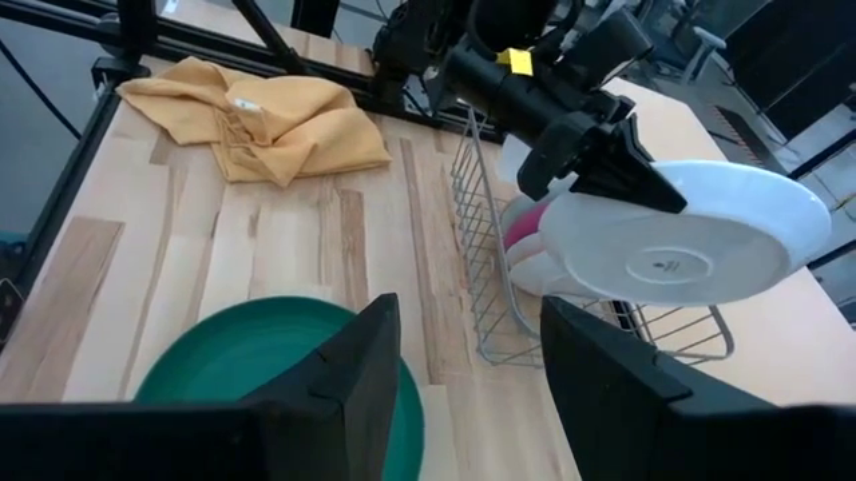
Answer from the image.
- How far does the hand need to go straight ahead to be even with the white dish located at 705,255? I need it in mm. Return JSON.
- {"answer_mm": 232}
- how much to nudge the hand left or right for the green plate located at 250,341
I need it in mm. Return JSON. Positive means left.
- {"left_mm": 197}
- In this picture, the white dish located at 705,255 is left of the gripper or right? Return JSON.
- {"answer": "right"}
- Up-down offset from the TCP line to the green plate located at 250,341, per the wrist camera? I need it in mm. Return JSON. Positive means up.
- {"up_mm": -189}
